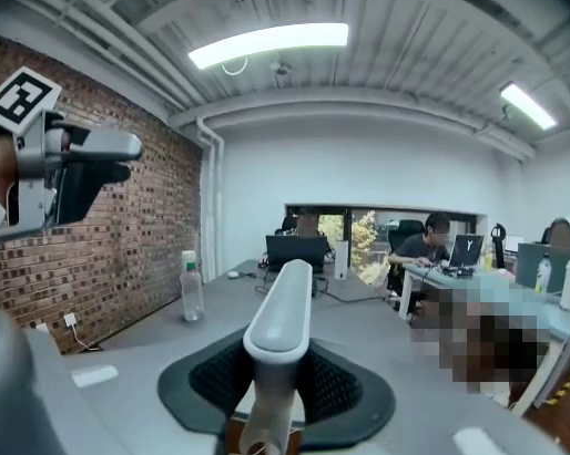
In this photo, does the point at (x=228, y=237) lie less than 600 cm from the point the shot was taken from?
Yes
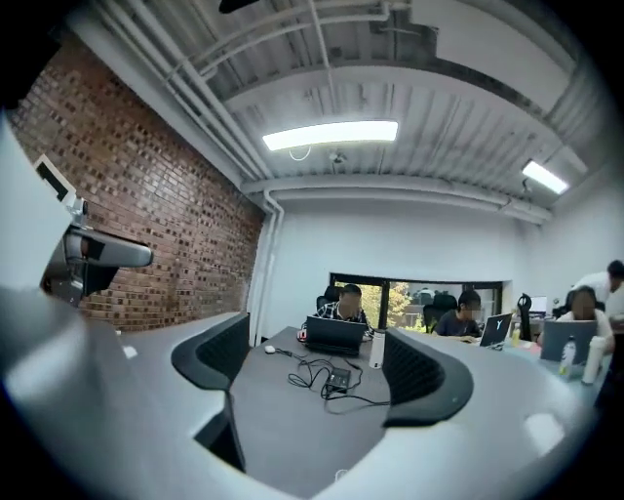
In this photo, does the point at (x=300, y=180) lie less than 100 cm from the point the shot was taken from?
No
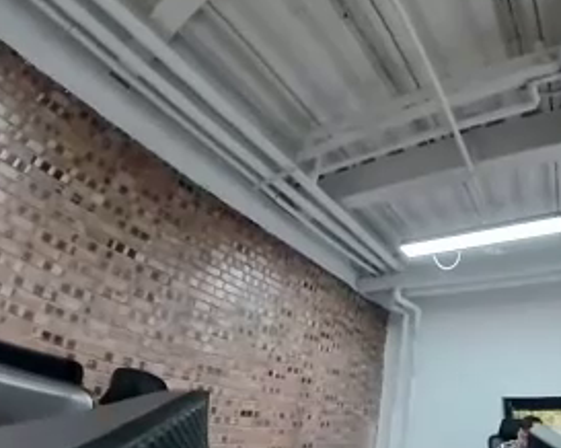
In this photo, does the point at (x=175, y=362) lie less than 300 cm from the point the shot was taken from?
Yes
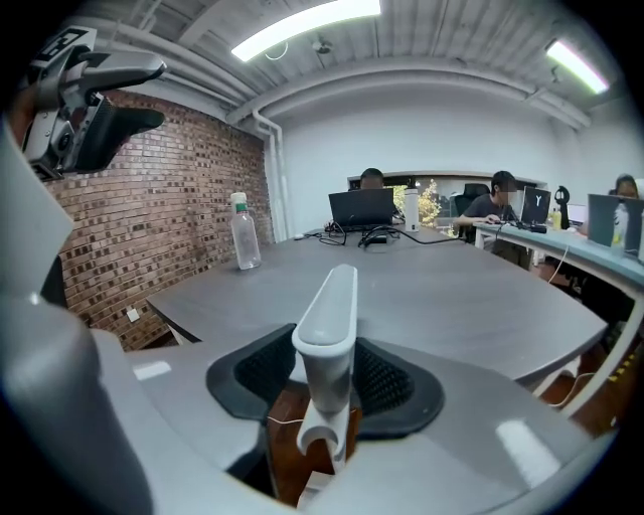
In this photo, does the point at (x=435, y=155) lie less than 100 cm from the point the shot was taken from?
No
